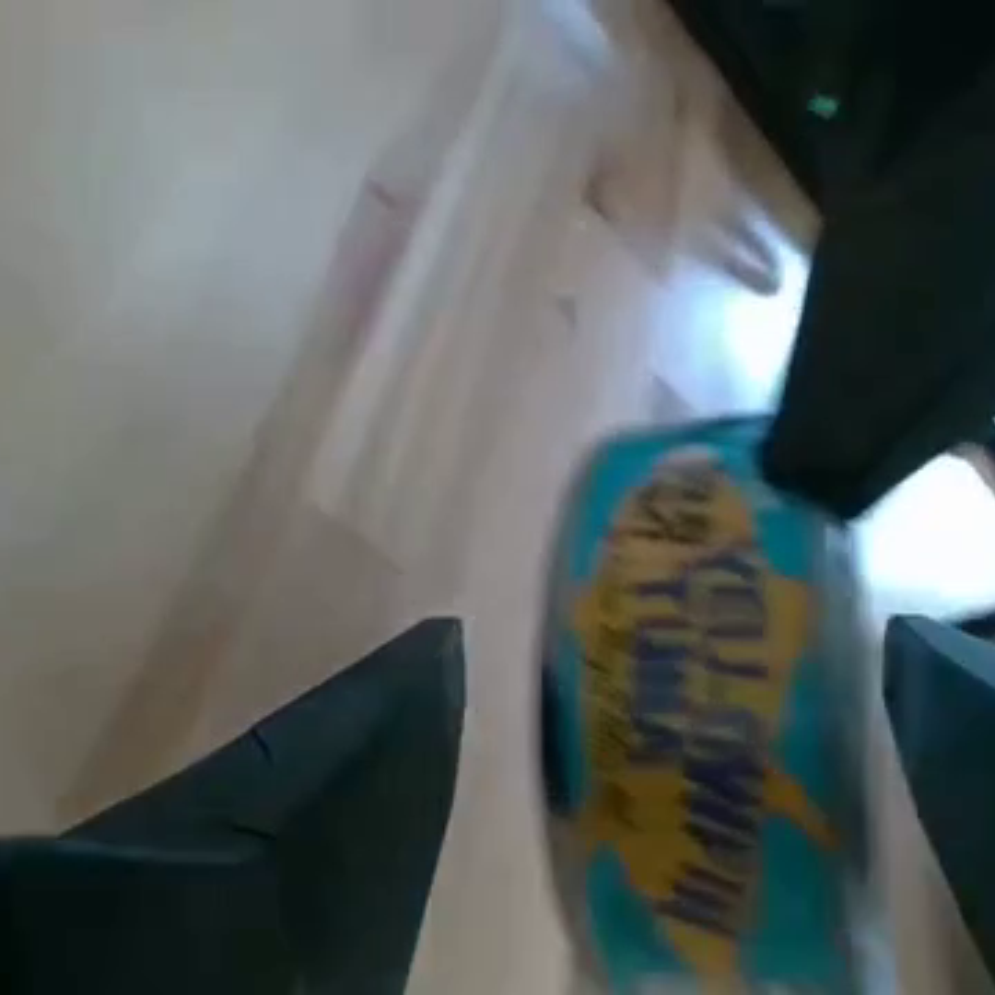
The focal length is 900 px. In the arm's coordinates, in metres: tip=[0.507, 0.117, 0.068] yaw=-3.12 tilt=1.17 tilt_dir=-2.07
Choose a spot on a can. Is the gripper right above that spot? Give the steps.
Can: at (711, 703)
Where the gripper would land: (689, 653)
Error right in the picture ≈ -0.008 m (as if seen from straight overhead; perspective puts the point's pixel right of the landing spot)
Error up in the picture ≈ -0.011 m
Picture right, in the arm's axes = (cos(yaw), sin(yaw)) = (cos(-3.12), sin(-3.12)) = (-1.000, -0.022)
Picture up, in the arm's axes = (-sin(yaw), cos(yaw)) = (0.022, -1.000)
Move = error right × picture right + error up × picture up = -0.008 × (-1.000, -0.022) + (-0.011) × (0.022, -1.000) = (0.008, 0.011) m
Target = tip + move = (0.507, 0.117) + (0.008, 0.011) = (0.515, 0.128) m
Length of the move = √(0.008² + 0.011²) = 0.014 m
Lined up (within 0.02 m)? 0.014 < 0.02, so yes
